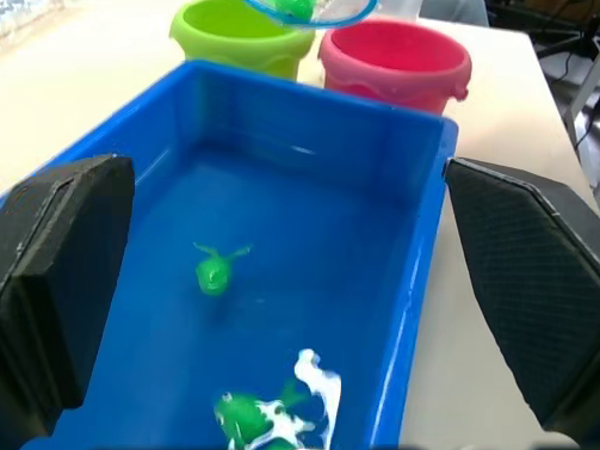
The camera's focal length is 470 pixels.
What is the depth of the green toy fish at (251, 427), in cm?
19.2
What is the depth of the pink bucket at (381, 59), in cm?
32.9
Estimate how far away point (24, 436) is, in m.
0.066
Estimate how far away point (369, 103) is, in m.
0.300
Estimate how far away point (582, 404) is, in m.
0.063
